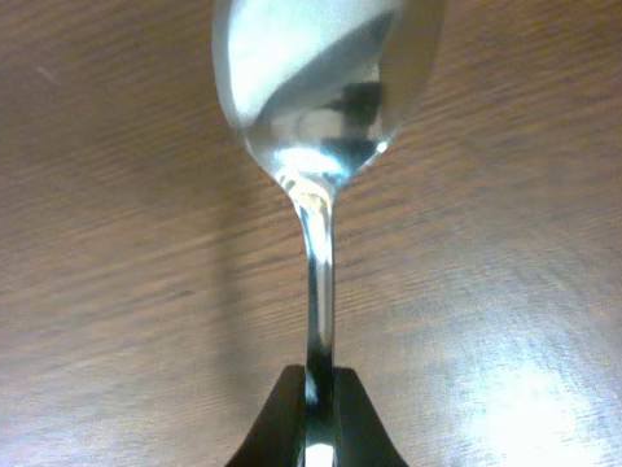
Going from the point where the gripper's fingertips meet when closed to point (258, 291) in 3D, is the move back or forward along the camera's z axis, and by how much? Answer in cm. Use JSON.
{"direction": "forward", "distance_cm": 5.1}

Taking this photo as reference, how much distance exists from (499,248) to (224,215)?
0.09m

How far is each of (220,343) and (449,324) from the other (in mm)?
80

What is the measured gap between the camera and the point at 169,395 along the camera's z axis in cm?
15.8

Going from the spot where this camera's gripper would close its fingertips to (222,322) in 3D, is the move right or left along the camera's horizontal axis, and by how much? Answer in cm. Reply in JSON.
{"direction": "left", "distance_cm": 3.2}

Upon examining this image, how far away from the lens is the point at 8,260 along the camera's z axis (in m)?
0.15

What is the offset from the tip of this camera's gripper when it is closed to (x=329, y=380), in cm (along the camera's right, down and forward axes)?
(0.3, -0.1, 0.2)

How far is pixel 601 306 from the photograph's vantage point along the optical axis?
0.14 m

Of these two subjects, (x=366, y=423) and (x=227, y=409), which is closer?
(x=366, y=423)

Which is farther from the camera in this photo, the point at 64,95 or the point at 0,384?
the point at 0,384

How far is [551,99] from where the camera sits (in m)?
0.12

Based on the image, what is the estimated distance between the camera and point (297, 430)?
0.213ft

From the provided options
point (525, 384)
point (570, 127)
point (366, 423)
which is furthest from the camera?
point (525, 384)

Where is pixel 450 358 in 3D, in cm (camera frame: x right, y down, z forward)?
(4.9, 4.4, 14.7)

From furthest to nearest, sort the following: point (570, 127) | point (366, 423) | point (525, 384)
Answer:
point (525, 384) → point (570, 127) → point (366, 423)

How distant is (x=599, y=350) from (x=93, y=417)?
0.19 meters

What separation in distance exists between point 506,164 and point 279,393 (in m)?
0.10

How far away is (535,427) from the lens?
0.497 ft

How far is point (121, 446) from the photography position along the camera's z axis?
0.543ft

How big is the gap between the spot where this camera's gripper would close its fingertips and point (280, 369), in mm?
60

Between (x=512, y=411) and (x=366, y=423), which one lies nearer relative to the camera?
(x=366, y=423)

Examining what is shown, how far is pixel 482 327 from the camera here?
143 mm

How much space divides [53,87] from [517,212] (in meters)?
0.15

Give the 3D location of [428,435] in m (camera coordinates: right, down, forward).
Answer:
(0.044, 0.075, 0.155)

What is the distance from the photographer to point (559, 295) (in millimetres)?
138

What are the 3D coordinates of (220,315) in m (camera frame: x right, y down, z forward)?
(-0.032, 0.029, 0.149)

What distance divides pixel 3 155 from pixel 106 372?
8.4 cm
